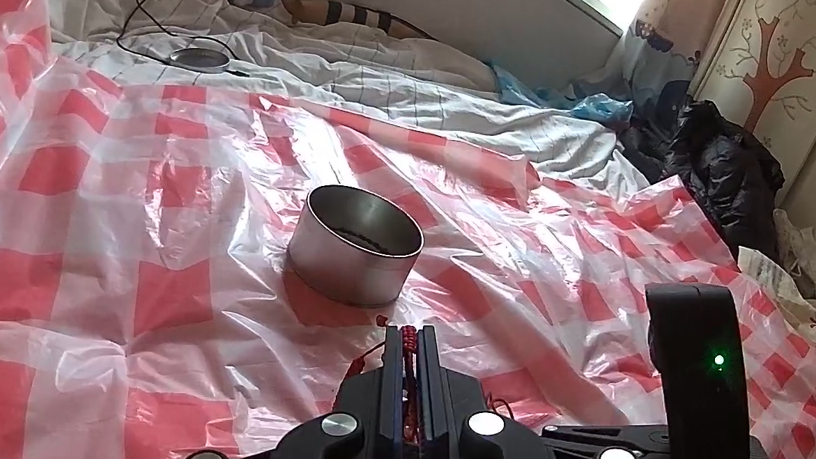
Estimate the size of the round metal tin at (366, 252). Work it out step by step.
Actual size ~ 9.0 cm
Edge pixels: (297, 222), (410, 271)
Size in the image = sqrt((410 - 297)**2 + (271 - 222)**2) = 123 px
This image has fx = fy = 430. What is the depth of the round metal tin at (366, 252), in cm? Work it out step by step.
Depth = focal length * actual size / size in the image = 430 * 9.0 / 123 = 31.5 cm
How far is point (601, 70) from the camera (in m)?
1.359
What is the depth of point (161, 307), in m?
0.237
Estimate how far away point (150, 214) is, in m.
0.279
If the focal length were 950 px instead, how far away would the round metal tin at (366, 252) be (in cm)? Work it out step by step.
Depth = focal length * actual size / size in the image = 950 * 9.0 / 123 = 69.5 cm
